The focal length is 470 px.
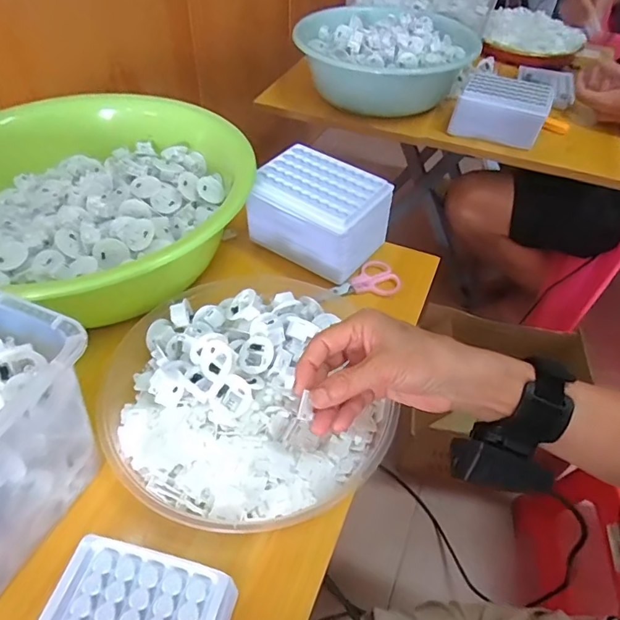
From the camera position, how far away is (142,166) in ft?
1.773

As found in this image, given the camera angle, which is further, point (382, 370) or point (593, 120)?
point (593, 120)

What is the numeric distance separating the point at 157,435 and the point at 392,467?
0.628m

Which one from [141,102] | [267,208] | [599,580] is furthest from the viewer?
[599,580]

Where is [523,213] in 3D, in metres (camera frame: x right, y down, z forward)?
(0.378, -0.170, 0.823)

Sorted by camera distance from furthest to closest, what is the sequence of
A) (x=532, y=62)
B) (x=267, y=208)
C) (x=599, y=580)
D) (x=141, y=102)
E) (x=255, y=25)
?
1. (x=255, y=25)
2. (x=532, y=62)
3. (x=599, y=580)
4. (x=141, y=102)
5. (x=267, y=208)

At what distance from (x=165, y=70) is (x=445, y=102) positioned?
23.48 inches

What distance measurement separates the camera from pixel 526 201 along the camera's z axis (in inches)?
31.53

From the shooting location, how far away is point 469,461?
1.076ft

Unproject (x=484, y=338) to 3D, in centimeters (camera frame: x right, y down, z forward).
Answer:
(29.5, 4.9, 78.9)

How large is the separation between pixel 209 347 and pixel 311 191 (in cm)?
19.4

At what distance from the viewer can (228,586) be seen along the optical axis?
284mm

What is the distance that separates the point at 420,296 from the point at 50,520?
1.469 feet

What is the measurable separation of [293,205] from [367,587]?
625mm

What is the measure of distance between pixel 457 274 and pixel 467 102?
18.59 inches

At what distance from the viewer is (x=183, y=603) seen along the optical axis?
27.6 cm

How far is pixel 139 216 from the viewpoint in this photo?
0.484 meters

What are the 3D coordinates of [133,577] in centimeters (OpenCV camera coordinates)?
(-10.8, 16.4, 28.6)

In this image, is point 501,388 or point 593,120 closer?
point 501,388

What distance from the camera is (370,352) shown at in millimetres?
325

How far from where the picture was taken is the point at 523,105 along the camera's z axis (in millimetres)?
684

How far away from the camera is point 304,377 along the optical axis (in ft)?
1.063

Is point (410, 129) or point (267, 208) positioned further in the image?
point (410, 129)
